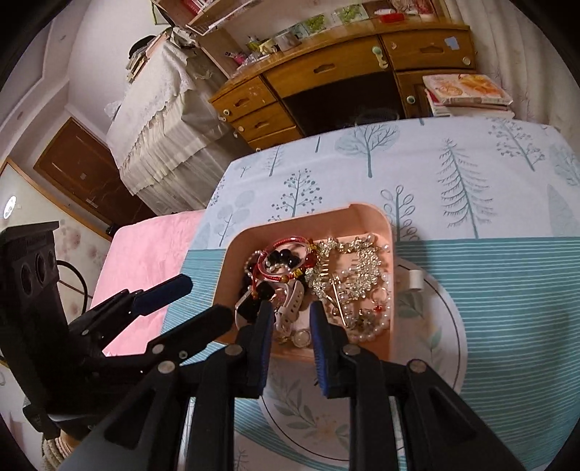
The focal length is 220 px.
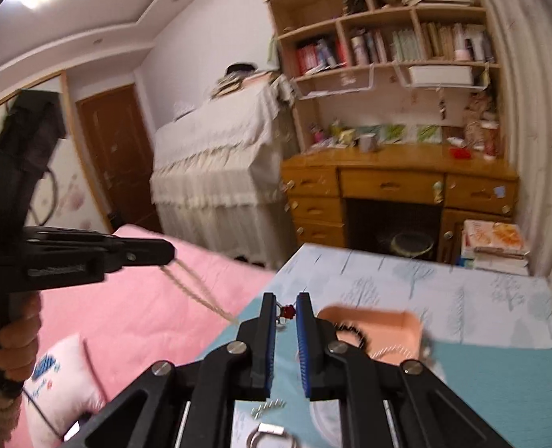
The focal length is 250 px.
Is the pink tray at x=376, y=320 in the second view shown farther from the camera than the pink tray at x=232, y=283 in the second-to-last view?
yes
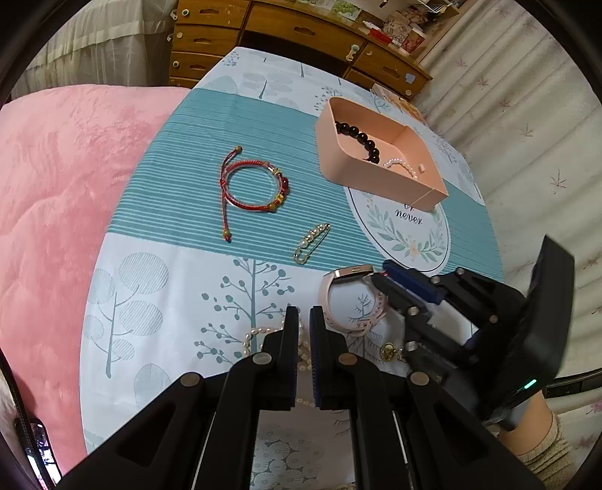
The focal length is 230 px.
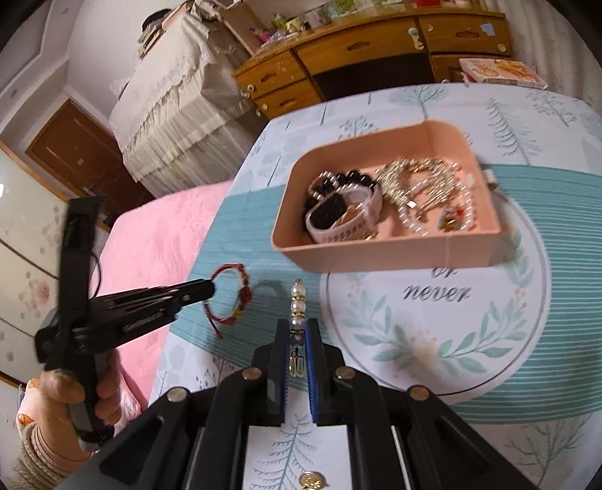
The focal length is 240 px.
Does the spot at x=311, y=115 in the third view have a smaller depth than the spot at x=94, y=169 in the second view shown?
yes
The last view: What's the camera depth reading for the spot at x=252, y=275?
10.4in
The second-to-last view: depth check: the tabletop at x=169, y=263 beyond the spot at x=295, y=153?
no
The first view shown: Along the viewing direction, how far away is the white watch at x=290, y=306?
7.4in
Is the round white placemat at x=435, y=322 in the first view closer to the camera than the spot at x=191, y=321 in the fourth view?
yes
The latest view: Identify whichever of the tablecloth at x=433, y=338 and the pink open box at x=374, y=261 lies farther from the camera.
the pink open box
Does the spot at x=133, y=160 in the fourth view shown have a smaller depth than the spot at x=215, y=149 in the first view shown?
no
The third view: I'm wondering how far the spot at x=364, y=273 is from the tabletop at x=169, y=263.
6.6in
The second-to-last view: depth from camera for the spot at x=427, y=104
30.8in
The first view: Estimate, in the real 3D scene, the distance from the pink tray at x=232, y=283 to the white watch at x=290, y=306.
3.4in
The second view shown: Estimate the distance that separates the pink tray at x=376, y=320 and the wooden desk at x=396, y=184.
30.2in
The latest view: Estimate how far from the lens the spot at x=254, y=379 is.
2.9in
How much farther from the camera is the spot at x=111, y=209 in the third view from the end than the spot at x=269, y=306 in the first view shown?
101.2in
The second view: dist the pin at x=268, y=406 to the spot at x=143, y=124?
141.5in
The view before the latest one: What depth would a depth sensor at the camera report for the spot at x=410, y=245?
10.4in
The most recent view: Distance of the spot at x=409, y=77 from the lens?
30.6in
